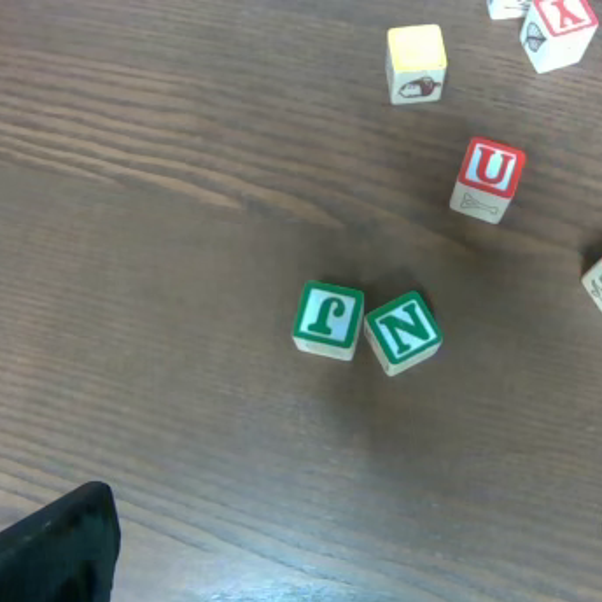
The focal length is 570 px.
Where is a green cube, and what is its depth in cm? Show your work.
Position in the image: (401, 331)
Edges: (387, 302), (418, 363)
Size in pixels = √((418 − 387)² + (363 − 302)²) = 68 px
Physical size ≈ 3.3 cm
Distance = focal length × physical size / size in pixels = 570 × 3.3 / 68 = 27.7 cm
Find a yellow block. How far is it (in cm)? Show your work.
Position in the image: (417, 51)
Edges: (389, 50), (443, 46)
Size in pixels = √((443 − 389)² + (50 − 46)²) = 54 px
Physical size ≈ 3.0 cm
Distance = focal length × physical size / size in pixels = 570 × 3.0 / 54 = 31.7 cm
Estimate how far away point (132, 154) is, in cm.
33.6
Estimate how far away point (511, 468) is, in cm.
28.6
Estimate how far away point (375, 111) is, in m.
0.343
